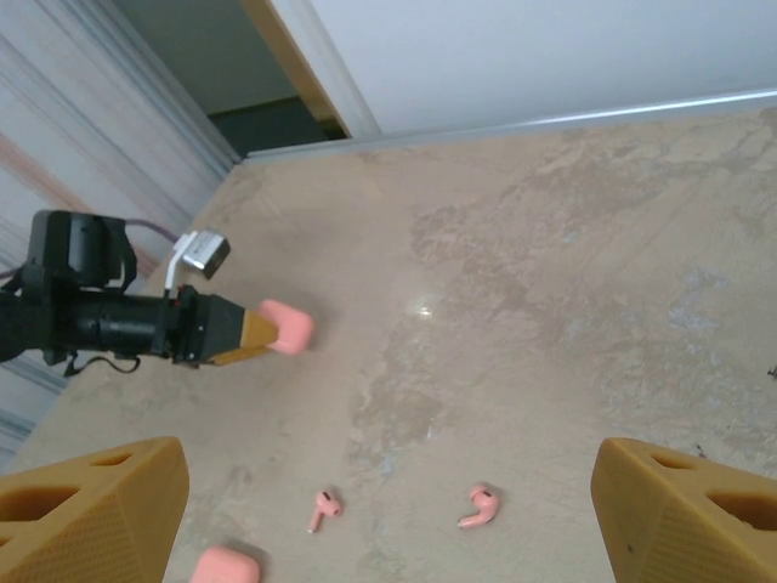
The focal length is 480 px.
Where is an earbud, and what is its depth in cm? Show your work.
Location: (483, 498)
Endpoints: (473, 527), (489, 490)
Apparent size = sqrt((489 - 473)^2 + (527 - 490)^2) = 40 px
Real size: about 2.7 cm
Distance from the camera = focal length * real size / apparent size = 480 * 2.7 / 40 = 32.4 cm
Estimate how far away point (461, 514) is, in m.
0.334
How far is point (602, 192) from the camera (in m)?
0.450
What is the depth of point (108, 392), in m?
0.619
